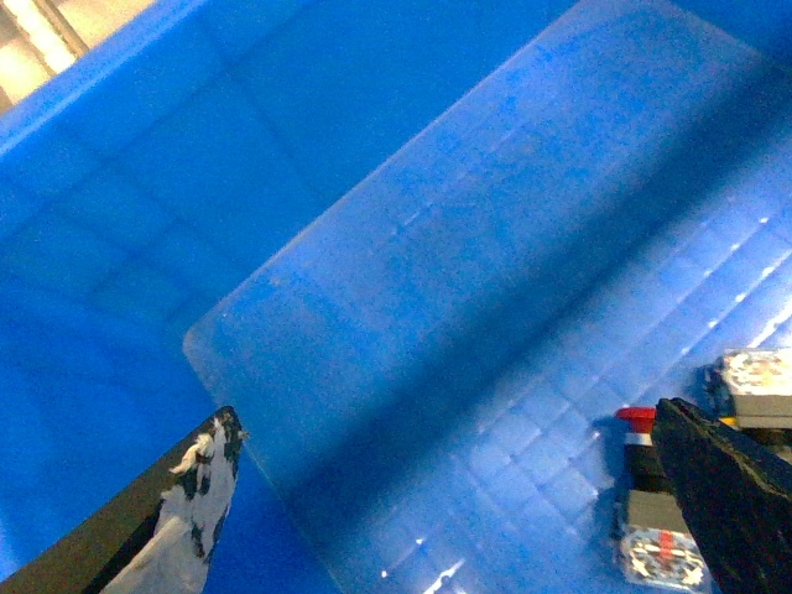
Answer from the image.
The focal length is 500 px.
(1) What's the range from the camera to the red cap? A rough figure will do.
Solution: about 24 cm
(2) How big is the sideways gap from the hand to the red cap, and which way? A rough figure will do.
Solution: 10 cm right
